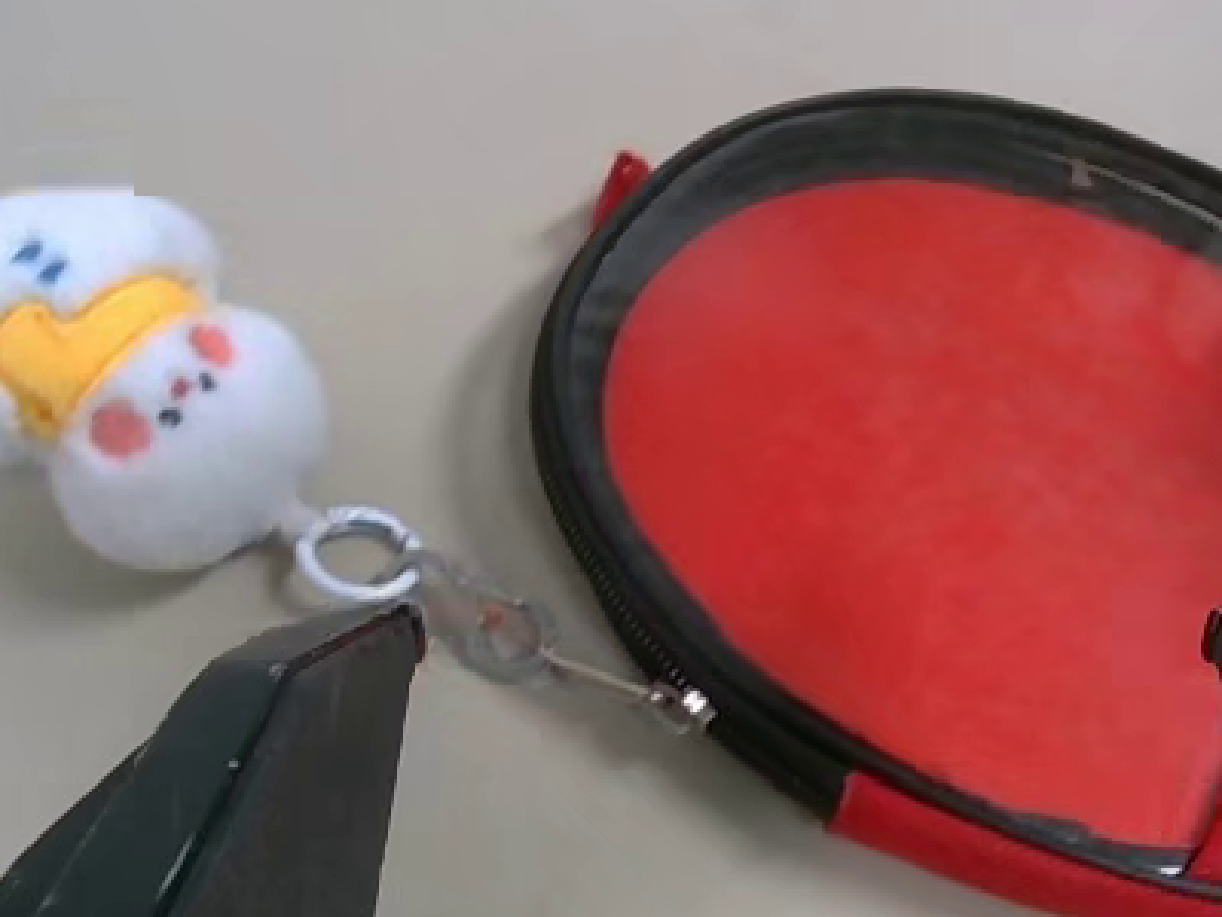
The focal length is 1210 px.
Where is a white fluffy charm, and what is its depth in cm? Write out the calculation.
Pixel: (80, 353)
Opposite edges: (55, 497), (218, 264)
Size in the image = sqrt((218 - 55)^2 + (497 - 264)^2) = 284 px
Real size: about 3.9 cm
Distance = focal length * real size / size in the image = 1210 * 3.9 / 284 = 16.6 cm
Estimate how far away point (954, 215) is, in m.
0.245
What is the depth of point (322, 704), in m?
0.080
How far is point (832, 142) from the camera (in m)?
0.244
